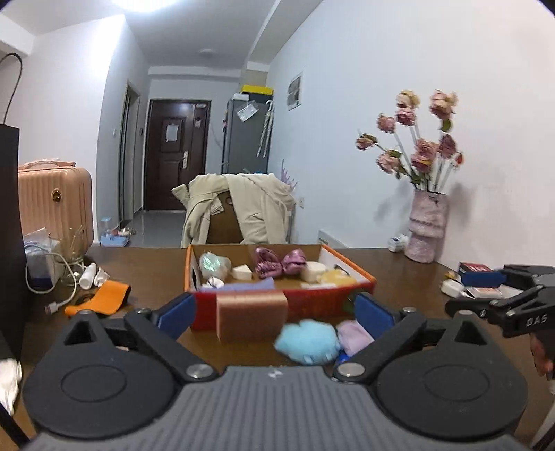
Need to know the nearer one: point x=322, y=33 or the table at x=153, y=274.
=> The table at x=153, y=274
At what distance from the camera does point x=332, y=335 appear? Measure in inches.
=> 13.1 inches
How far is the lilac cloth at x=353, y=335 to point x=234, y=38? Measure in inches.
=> 143.2 inches
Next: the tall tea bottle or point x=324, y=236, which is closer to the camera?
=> Not visible
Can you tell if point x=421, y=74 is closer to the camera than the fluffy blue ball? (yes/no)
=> No
